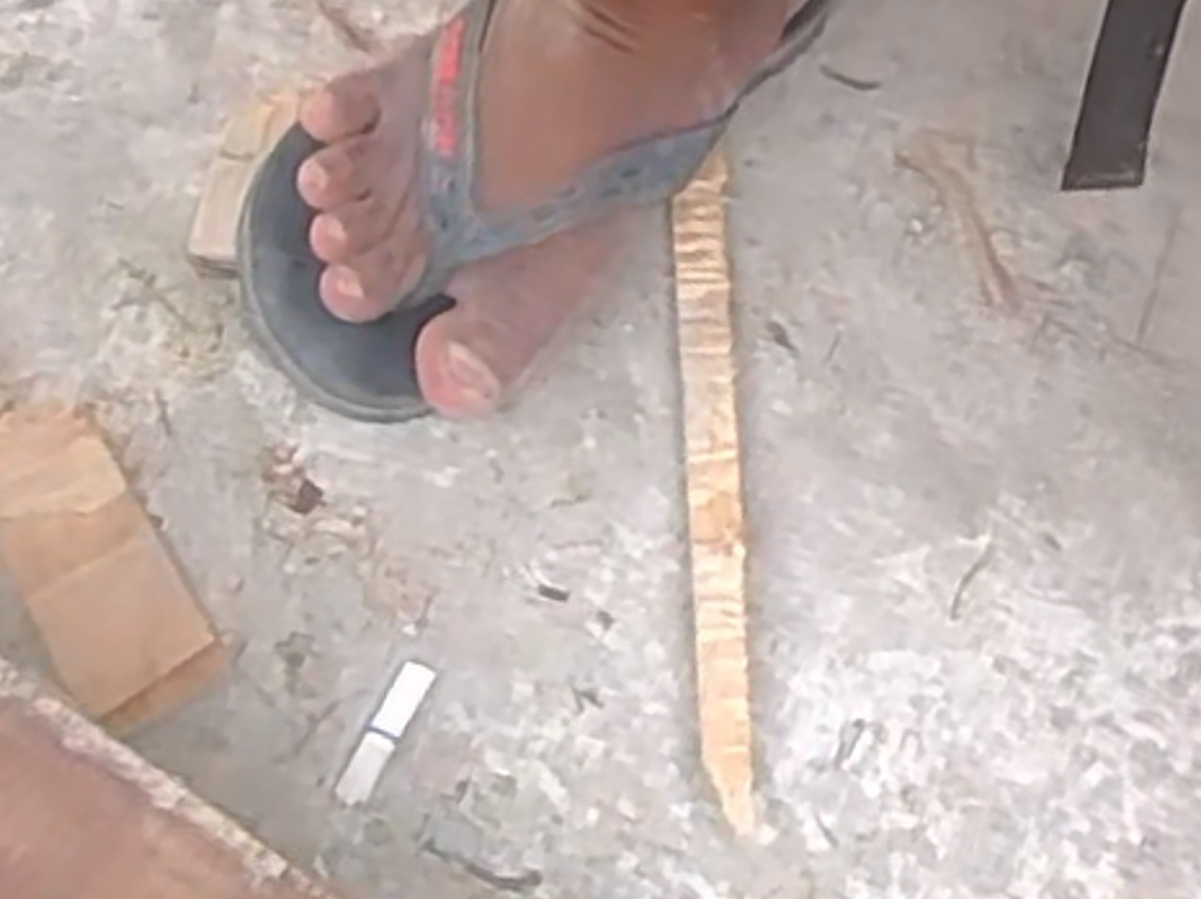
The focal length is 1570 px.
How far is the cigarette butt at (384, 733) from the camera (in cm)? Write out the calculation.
Opposite edges: (423, 663), (344, 806)
Real size: about 4.5 cm
Size in pixels = sqrt((423 - 344)^2 + (806 - 663)^2) = 163 px
Depth = focal length * real size / size in pixels = 1570 * 4.5 / 163 = 43.3 cm
